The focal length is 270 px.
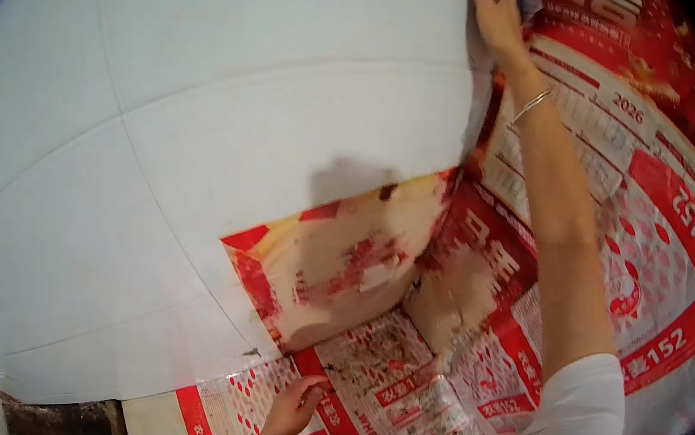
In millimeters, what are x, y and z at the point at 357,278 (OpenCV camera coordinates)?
(21, 126, 550)

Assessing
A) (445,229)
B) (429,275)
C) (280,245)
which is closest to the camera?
(280,245)

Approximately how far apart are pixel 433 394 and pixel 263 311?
0.571m

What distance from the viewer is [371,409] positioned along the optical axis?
61.1 centimetres

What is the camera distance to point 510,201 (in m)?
0.377

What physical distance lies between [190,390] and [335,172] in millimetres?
785

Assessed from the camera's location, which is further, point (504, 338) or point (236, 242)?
point (504, 338)

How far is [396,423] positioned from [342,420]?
155mm

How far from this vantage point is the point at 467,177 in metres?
0.452

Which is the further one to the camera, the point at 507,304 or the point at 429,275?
the point at 429,275

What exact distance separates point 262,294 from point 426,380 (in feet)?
1.908

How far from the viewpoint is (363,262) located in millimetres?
513

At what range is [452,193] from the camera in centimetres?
49.7

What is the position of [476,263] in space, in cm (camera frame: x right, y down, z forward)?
(25.8, 8.8, 48.5)

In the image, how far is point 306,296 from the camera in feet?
1.649

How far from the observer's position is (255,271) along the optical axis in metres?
0.379

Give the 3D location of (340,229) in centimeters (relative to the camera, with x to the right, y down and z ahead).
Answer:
(-1.1, 1.9, 41.1)

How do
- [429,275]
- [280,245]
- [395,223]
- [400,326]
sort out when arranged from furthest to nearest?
[400,326] > [429,275] > [395,223] > [280,245]

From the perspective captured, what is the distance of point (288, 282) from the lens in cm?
44.6

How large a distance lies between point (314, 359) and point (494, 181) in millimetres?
666

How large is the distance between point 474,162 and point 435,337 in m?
0.524

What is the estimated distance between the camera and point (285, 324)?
1.826ft
